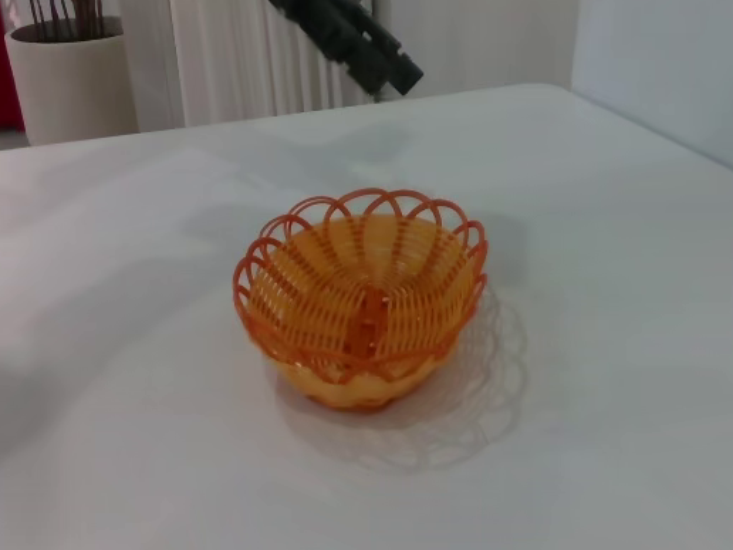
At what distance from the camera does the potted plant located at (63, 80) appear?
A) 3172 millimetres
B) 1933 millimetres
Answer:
B) 1933 millimetres
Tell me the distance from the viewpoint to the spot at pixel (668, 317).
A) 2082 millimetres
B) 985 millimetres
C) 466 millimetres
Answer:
C) 466 millimetres
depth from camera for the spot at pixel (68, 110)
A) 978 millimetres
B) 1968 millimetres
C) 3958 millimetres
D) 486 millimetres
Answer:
B) 1968 millimetres
